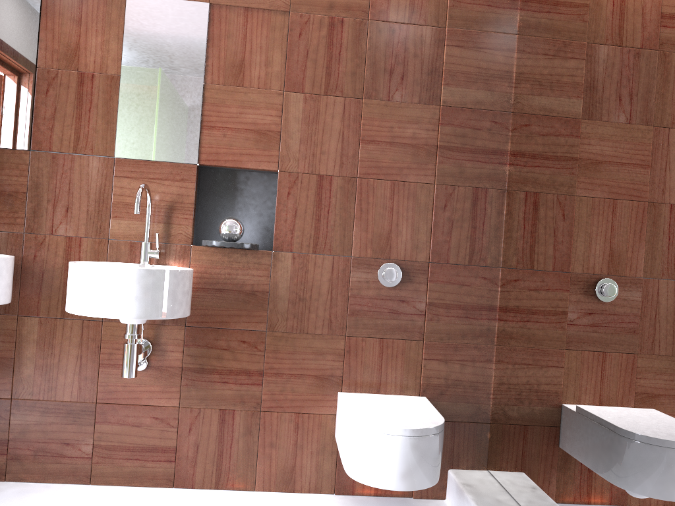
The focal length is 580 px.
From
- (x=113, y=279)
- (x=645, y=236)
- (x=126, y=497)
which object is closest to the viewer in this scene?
(x=645, y=236)

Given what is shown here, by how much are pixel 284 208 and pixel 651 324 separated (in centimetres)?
138

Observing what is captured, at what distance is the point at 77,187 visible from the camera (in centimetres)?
225

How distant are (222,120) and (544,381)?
152 cm

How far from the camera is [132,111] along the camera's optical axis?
2.27 metres

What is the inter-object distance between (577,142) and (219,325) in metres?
1.44

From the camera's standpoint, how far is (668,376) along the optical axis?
1305 millimetres

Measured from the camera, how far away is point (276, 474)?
2.31 metres

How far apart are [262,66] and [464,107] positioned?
32.5 inches

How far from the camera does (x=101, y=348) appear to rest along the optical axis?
2260 mm

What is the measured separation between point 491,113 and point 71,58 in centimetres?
167

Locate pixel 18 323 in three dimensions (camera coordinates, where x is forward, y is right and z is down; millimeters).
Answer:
(2236, -1221, 271)

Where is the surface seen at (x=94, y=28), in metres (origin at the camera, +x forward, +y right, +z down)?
(2.26, -0.94, -0.87)

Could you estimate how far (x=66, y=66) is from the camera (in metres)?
2.25

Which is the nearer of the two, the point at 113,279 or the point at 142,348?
the point at 113,279

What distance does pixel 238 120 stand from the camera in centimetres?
231

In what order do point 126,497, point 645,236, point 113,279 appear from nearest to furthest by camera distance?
point 645,236 < point 113,279 < point 126,497

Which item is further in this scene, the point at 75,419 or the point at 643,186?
the point at 75,419

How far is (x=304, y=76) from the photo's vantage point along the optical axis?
2.33 meters

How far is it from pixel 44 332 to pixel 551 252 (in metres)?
1.88

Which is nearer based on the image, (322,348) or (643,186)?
(643,186)

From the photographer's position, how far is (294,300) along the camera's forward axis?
232cm

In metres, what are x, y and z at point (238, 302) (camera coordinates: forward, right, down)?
(2.30, -0.39, 0.20)
